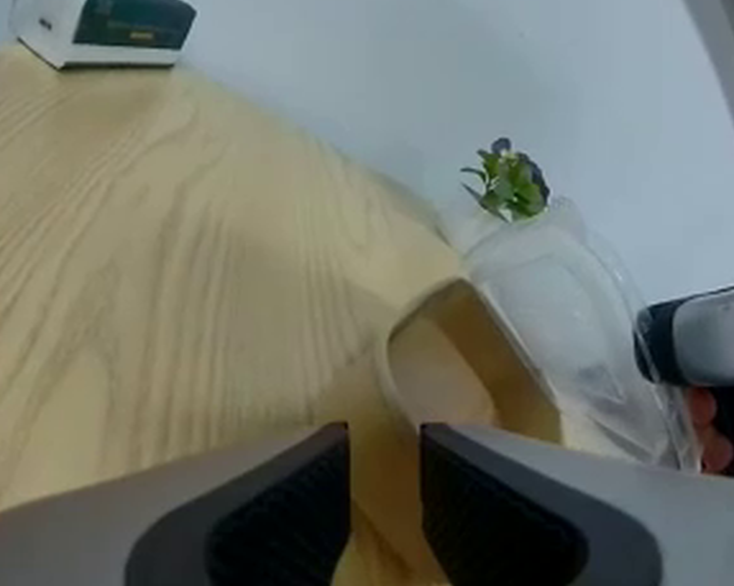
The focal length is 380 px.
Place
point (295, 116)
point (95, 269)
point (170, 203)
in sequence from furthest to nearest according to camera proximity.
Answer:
point (295, 116) → point (170, 203) → point (95, 269)

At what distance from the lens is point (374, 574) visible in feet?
0.461

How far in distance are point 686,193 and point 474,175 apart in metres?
0.837

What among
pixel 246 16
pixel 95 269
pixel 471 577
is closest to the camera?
pixel 471 577

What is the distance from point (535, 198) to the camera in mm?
419

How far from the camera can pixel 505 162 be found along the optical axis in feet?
1.380

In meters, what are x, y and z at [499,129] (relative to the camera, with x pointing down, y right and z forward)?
(-0.269, 0.221, 0.580)

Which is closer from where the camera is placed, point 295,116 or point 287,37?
point 287,37

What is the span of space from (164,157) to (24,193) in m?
0.111

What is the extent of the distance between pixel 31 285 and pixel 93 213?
5.9 cm

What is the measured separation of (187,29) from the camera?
338 mm

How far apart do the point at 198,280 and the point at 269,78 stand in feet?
1.232

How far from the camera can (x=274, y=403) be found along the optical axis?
0.565 ft

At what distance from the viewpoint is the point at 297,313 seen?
224 mm

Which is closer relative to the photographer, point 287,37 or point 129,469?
point 129,469

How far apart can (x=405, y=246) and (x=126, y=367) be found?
29.9 cm

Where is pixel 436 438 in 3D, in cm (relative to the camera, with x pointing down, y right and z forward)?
(3.9, 1.8, 10.0)

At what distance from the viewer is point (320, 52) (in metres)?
0.442

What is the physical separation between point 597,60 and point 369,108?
1.368 feet

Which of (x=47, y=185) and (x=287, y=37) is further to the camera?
(x=287, y=37)

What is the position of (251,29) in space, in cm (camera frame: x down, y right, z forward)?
(-32.2, -14.7, 40.2)

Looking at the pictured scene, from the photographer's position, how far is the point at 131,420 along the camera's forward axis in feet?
0.416

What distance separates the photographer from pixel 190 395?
149mm
